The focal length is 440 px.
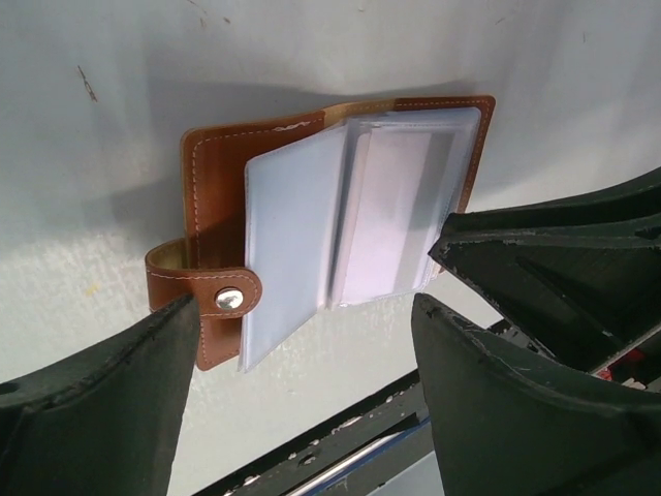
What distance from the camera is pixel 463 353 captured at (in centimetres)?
10.1

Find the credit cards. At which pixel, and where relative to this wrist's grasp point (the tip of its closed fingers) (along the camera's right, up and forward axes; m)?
(386,207), offset (0.034, 0.037, 0.053)

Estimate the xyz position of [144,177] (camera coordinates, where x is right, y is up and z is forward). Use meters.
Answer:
(-0.065, 0.025, 0.152)

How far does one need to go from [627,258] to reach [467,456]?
12.1 cm

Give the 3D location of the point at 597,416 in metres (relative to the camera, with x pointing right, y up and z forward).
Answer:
(0.032, -0.021, 0.055)

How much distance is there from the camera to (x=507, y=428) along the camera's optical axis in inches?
3.12

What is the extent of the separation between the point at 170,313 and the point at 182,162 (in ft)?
0.17

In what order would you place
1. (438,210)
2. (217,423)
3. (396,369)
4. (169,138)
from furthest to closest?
1. (396,369)
2. (217,423)
3. (438,210)
4. (169,138)

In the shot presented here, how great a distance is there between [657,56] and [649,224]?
19.1 centimetres

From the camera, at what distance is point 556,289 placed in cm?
18.8

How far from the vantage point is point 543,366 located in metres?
0.09

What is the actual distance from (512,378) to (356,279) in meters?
0.14

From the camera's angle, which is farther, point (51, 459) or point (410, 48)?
point (410, 48)

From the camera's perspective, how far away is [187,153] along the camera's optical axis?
5.65 inches

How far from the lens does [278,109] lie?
0.17 meters

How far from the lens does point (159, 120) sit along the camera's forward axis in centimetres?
14.6

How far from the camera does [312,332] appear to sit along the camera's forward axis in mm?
245

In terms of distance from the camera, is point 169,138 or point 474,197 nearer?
point 169,138
